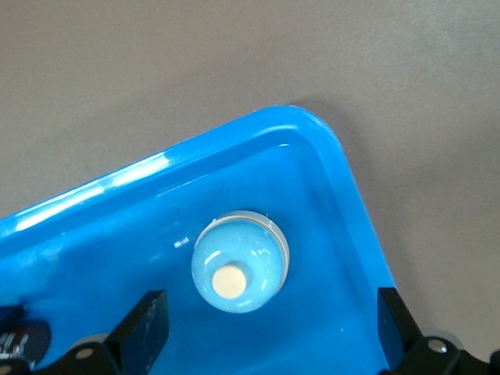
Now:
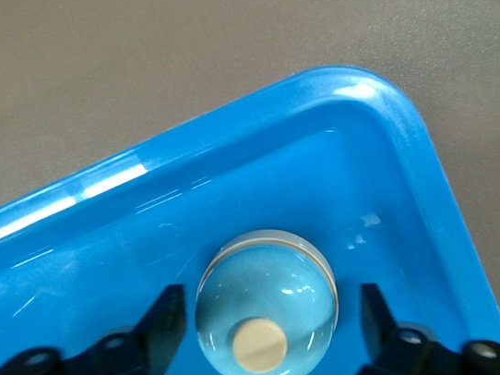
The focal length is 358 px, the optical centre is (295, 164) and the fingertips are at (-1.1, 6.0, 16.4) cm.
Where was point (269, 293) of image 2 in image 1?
[239, 251]
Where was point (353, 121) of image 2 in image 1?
[299, 140]
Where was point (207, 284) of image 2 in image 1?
[200, 244]
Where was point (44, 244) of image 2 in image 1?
[90, 216]
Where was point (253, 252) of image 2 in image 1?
[231, 225]
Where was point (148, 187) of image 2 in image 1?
[162, 180]
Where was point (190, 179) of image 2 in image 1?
[191, 174]
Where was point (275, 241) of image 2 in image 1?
[246, 218]
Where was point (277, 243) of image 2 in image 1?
[247, 220]
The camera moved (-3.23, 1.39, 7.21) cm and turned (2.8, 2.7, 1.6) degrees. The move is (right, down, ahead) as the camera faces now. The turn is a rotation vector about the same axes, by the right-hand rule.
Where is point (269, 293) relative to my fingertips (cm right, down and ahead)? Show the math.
Same point in image 1: (239, 251)
Lens distortion: small
With the camera's turn undone = (239, 251) rotated by (-2.8, -2.7, -1.6) degrees = (223, 272)
Disparity in x = 223 - 269 = -46 px
Pixels from centre = 223 - 295 = -72 px
Depth = (focal length * move right - pixels from centre * move ahead) / disparity = (358 * (-3.23) - (-72) * 7.21) / (-46) = (-1156.34 - (-519.12)) / (-46) = -637.22 / (-46) = 13.9 cm
Right of the camera = (x - centre x) * depth / focal length = (269 - 295) * 13.9 / 358 = -1.0 cm
Down from the camera = (y - centre y) * depth / focal length = (293 - 164) * 13.9 / 358 = 5.0 cm
From the fingertips = (right, down, depth) - fingertips = (-1.0, 5.0, 13.9) - (-1.1, 6.0, 16.4) = (0.1, -1.0, -2.5) cm
Between the fingers? maybe
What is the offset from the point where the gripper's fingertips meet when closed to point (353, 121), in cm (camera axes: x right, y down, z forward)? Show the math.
Same point in image 1: (299, 140)
Lens distortion: small
With the camera's turn undone = (299, 140) rotated by (-2.8, -2.7, -1.6) degrees = (282, 158)
Disparity in x = 282 - 353 = -71 px
Pixels from centre = 282 - 295 = -13 px
Depth = (focal length * move right - pixels from centre * move ahead) / disparity = (358 * (-3.23) - (-13) * 7.21) / (-71) = (-1156.34 - (-93.73)) / (-71) = -1062.61 / (-71) = 15.0 cm
Right of the camera = (x - centre x) * depth / focal length = (353 - 295) * 15.0 / 358 = 2.4 cm
Down from the camera = (y - centre y) * depth / focal length = (121 - 164) * 15.0 / 358 = -1.8 cm
From the fingertips = (right, down, depth) - fingertips = (2.4, -1.8, 15.0) - (-1.1, 6.0, 16.4) = (3.5, -7.8, -1.4) cm
Between the fingers? no
